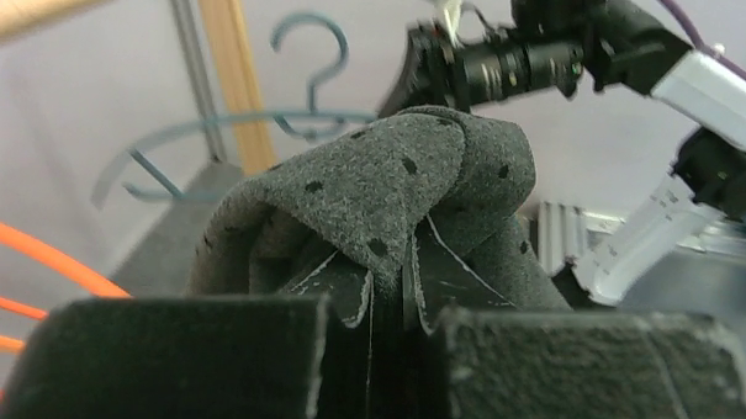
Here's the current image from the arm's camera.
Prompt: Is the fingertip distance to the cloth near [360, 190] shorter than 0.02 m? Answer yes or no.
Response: no

